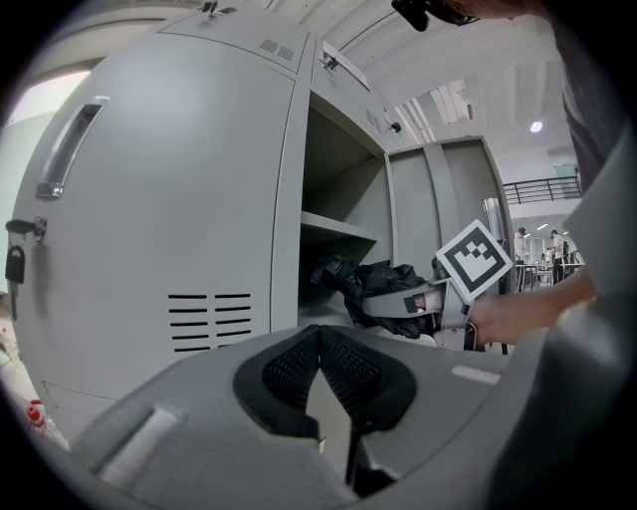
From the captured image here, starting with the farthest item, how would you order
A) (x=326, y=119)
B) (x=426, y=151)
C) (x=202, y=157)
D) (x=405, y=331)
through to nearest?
(x=426, y=151), (x=326, y=119), (x=405, y=331), (x=202, y=157)

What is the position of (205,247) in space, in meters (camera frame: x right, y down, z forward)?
(-0.089, -0.004, 0.102)

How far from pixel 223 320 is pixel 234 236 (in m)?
0.071

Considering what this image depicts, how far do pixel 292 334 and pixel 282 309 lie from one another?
5.8 cm

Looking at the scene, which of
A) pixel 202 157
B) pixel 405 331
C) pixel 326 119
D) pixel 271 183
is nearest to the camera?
pixel 202 157

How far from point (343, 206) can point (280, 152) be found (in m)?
0.352

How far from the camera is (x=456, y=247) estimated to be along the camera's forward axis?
0.416ft

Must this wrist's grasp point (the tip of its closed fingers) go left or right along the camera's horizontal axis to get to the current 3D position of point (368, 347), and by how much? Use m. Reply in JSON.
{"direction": "right", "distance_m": 0.017}

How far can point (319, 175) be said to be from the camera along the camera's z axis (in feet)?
1.637

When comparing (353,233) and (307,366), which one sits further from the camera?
(353,233)

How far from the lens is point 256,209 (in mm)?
131

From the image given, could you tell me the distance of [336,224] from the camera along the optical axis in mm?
283

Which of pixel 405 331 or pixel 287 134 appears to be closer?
pixel 287 134

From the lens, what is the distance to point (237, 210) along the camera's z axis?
0.120 meters

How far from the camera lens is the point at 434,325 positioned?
151mm

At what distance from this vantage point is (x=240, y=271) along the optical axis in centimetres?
12.0

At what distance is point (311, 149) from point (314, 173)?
0.136 meters

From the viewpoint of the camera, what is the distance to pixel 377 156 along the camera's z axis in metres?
0.348

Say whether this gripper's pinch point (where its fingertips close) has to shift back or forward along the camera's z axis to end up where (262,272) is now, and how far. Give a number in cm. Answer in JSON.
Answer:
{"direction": "forward", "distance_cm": 2.2}

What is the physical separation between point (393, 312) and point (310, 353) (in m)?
0.132

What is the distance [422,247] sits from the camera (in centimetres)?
28.9

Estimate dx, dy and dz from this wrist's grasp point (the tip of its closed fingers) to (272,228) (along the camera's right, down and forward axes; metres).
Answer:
(-0.053, -0.077, 0.030)

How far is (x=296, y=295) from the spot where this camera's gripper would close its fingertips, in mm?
55

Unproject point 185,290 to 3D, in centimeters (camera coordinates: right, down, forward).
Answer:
(-10.1, 2.9, 9.1)

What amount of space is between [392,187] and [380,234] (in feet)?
0.398

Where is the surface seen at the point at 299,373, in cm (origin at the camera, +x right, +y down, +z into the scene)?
(-1.2, 7.1, 7.5)

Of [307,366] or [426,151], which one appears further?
[426,151]
